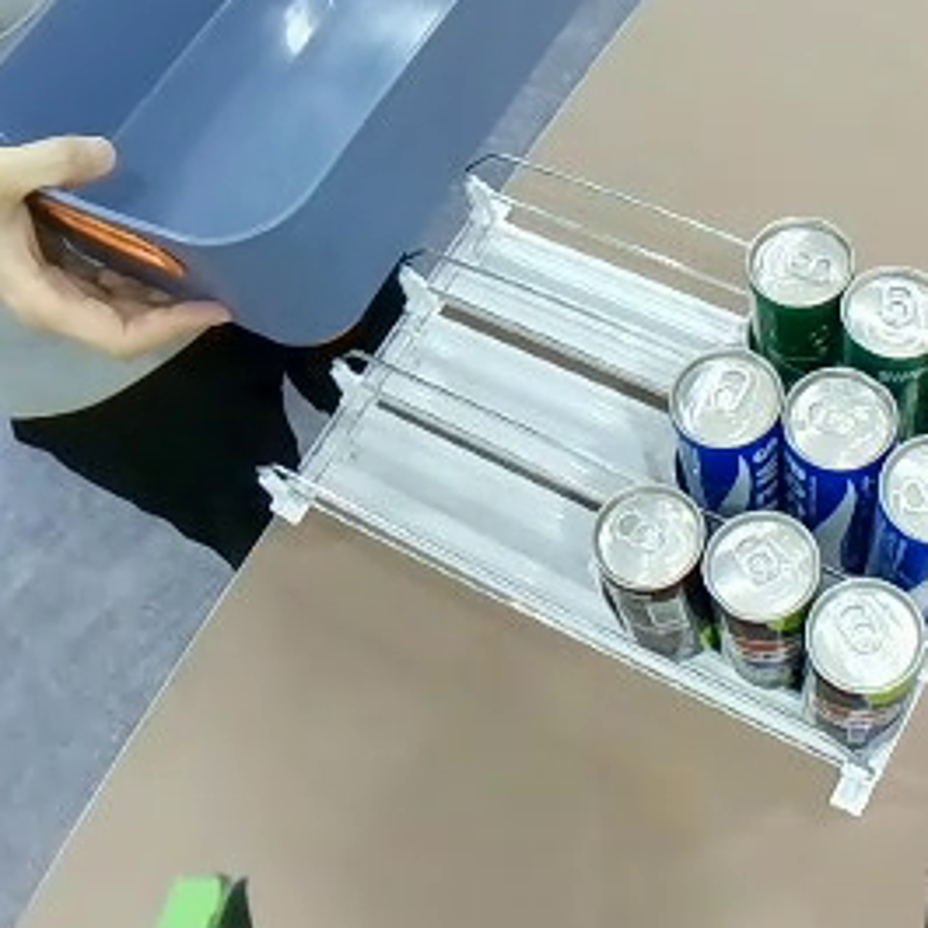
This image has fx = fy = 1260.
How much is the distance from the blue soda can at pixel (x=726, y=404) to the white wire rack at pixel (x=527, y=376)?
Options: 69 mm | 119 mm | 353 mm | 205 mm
205 mm
